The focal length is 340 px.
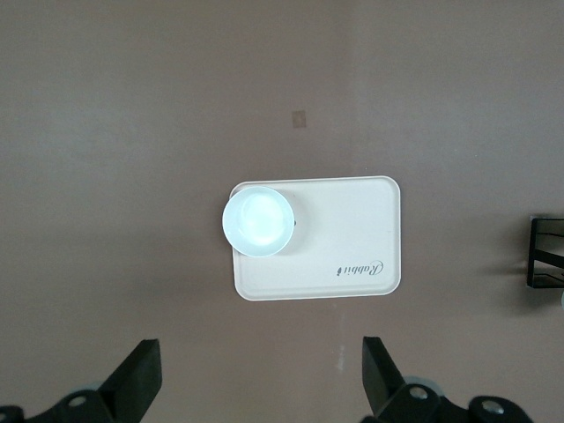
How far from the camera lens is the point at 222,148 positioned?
1.989 feet

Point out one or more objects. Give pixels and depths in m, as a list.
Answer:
- cream rectangular tray (352, 239): 0.625 m

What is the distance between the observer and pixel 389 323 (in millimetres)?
645

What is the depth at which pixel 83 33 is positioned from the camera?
58.3 centimetres

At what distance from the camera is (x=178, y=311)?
640 mm

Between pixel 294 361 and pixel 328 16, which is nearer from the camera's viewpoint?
pixel 328 16

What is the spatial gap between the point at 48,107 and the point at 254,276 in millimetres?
472

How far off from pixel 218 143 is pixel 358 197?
267mm

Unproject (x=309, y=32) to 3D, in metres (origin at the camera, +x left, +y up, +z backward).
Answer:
(-0.043, 0.315, -0.584)

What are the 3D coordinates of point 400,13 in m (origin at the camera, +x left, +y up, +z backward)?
(-0.198, 0.346, -0.581)

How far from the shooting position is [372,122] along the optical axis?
1.975ft

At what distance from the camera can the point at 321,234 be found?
0.624 meters

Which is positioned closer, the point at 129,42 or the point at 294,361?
the point at 129,42

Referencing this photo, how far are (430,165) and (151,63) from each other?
524 millimetres

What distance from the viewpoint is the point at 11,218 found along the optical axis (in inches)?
24.34

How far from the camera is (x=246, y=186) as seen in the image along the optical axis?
612mm

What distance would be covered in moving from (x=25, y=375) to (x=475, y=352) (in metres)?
0.865
